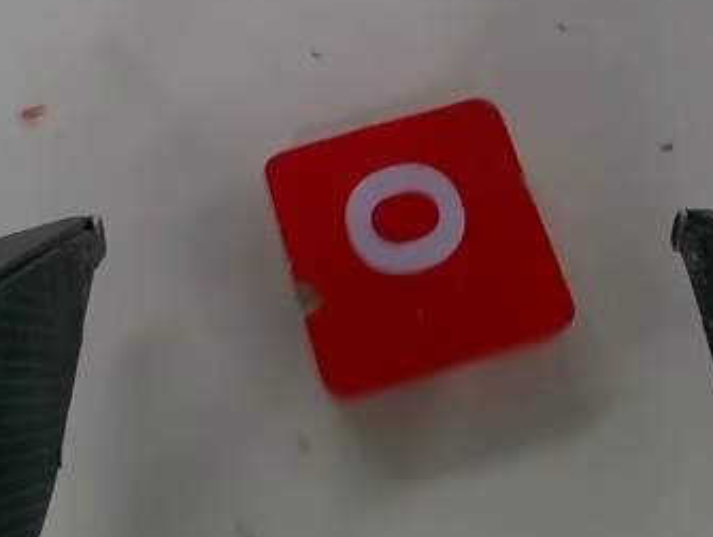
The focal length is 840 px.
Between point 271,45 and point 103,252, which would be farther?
point 271,45

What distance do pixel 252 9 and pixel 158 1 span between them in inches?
0.63

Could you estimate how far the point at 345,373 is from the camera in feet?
0.337

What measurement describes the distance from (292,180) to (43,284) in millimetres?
36

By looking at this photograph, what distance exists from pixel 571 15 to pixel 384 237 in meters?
0.055

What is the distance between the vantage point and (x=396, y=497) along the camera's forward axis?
0.112m

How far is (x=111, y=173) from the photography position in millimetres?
125

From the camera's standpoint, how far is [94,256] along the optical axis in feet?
0.317

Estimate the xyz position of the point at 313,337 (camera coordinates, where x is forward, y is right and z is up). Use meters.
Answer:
(0.104, -0.005, -0.008)

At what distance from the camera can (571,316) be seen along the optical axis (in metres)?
0.106

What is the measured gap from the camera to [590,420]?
0.111m

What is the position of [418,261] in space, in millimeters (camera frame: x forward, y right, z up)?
(105, 8, 1)

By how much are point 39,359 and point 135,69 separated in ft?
0.207

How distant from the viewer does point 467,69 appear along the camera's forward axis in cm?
13.0

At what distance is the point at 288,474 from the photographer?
112 millimetres

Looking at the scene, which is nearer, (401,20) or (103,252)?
(103,252)

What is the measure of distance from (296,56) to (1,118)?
0.158 ft

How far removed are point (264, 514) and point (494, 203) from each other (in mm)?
49

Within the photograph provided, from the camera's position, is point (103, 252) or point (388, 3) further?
point (388, 3)

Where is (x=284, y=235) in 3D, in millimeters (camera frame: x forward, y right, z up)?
(108, -9, 4)

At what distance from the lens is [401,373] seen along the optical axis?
10.3 centimetres
